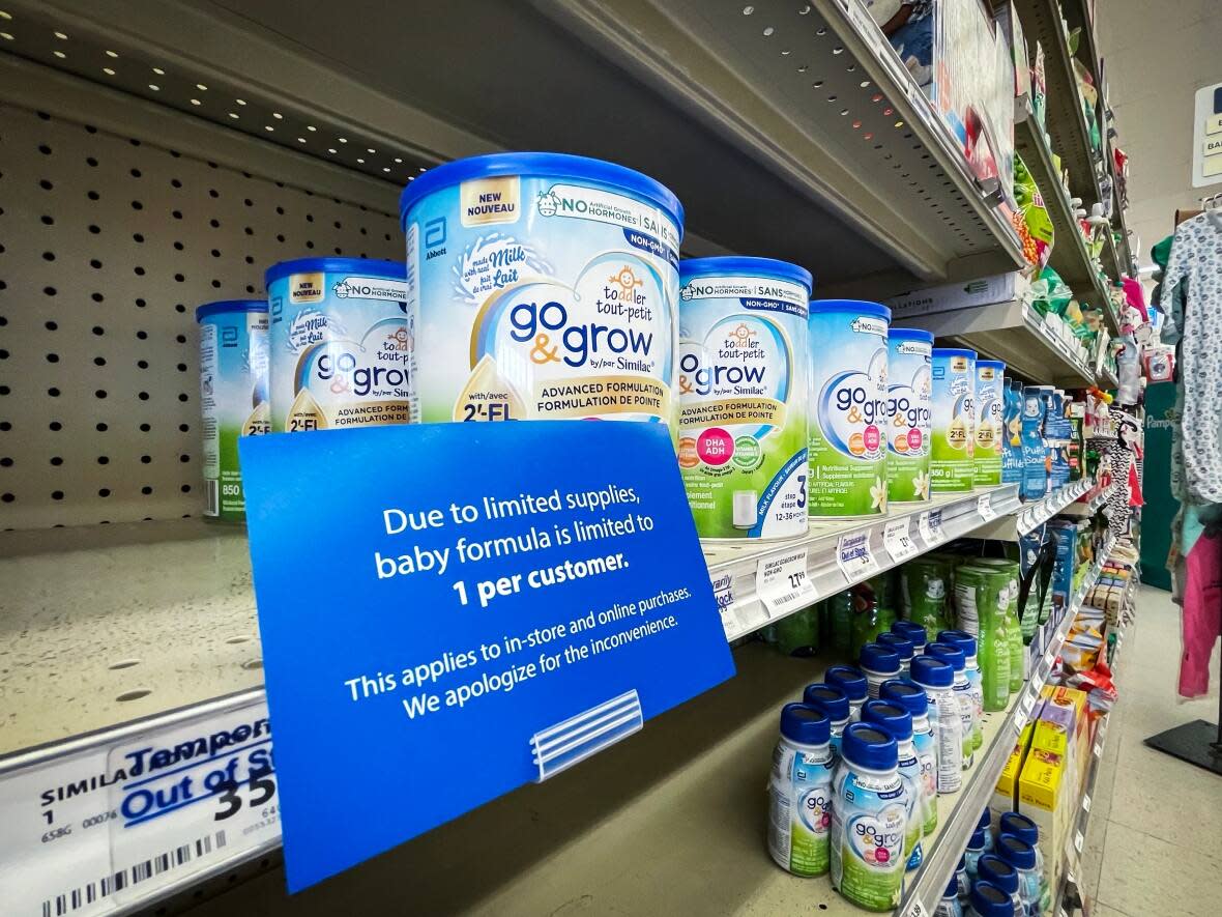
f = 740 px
[request] From the camera, how far is the blue plastic lid at column 541, row 170, in m? Use a full sentence.
[reply] Seen from the camera, the blue plastic lid at column 541, row 170 lies at a depth of 0.335 m.
[request] From the camera, how far is the green packaged product at column 986, row 626, in m? Use a full sentence.
[reply] Seen from the camera, the green packaged product at column 986, row 626 lies at a depth of 0.894 m.
[request] From the camera, how far is the bottle with blue cap at column 907, row 770, in m? Use a full sentence.
[reply] Seen from the camera, the bottle with blue cap at column 907, row 770 lies at a depth of 0.566 m.
[request] From the camera, how far is the spot at pixel column 460, row 773, in m? Use a full sentence.
[reply] Seen from the camera, the spot at pixel column 460, row 773 lies at a depth of 0.249 m.
[request] From the camera, how far is the spot at pixel column 64, row 194, in m? Use a full sentence.
[reply] Seen from the camera, the spot at pixel column 64, row 194 lies at a depth of 0.467 m.
[request] From the camera, how far is the spot at pixel column 39, row 236, in m? Use a full sentence.
[reply] Seen from the camera, the spot at pixel column 39, row 236 lies at a depth of 0.460 m.
[request] How much distance separates the camera from the spot at pixel column 783, row 288, in m? Use a full sentence.
[reply] From where the picture was taken, the spot at pixel column 783, row 288 is about 0.463 m away.
[request] The blue plastic lid at column 541, row 170 is how far from the bottle with blue cap at column 907, row 770, in m? Use a full sentence.
[reply] The distance separating the bottle with blue cap at column 907, row 770 and the blue plastic lid at column 541, row 170 is roughly 0.507 m.
